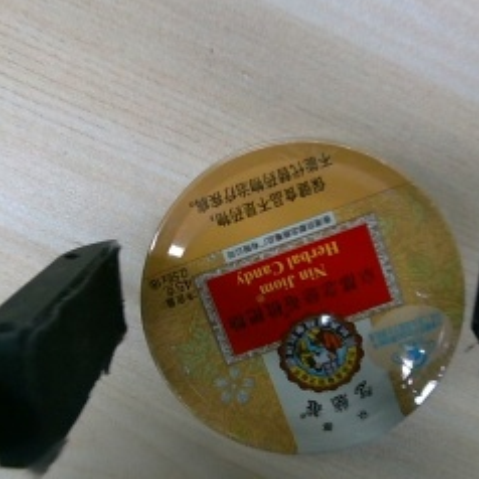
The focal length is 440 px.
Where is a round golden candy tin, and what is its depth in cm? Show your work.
Position in the image: (304, 274)
Opposite edges: (141, 296), (461, 296)
Size in the image = 461 - 141 = 320 px
Real size ≈ 7.0 cm
Depth = focal length · real size / size in the image = 440 · 7.0 / 320 = 9.6 cm
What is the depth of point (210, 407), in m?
0.099
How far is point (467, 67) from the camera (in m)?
0.110
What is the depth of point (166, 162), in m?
0.114
